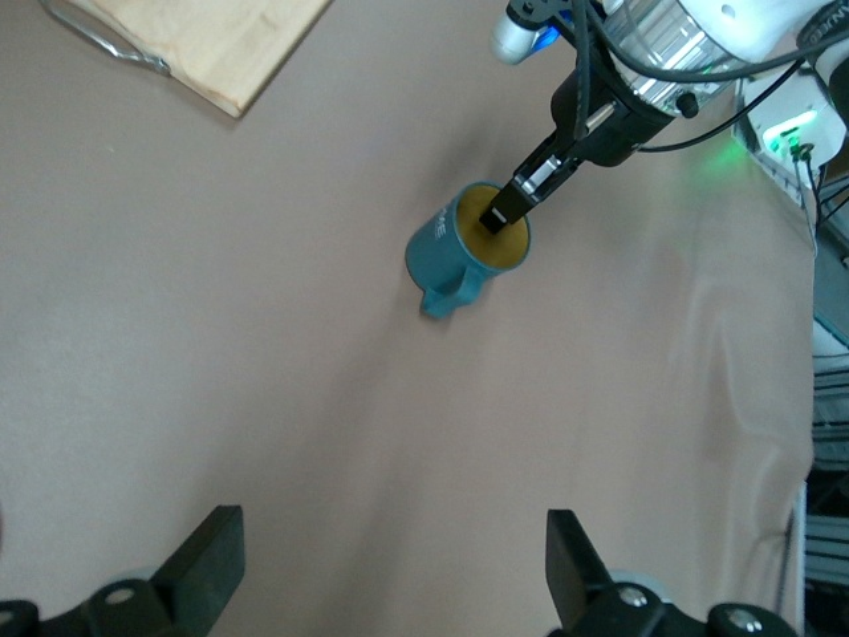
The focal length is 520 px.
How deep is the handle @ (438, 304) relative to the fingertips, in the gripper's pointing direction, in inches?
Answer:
12.1 inches
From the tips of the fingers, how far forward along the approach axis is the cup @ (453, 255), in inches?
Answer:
10.9 inches
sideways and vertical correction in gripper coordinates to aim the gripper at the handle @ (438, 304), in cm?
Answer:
1.9 centimeters to the right, 5.3 centimeters up
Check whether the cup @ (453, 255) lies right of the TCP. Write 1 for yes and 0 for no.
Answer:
1
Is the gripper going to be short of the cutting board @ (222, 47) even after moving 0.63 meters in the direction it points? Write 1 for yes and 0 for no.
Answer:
0
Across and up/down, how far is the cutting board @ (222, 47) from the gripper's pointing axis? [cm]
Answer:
16.9 centimeters to the left, 27.7 centimeters up
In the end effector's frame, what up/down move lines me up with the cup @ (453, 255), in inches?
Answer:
3.8 inches up
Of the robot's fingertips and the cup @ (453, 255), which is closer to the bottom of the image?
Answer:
the robot's fingertips
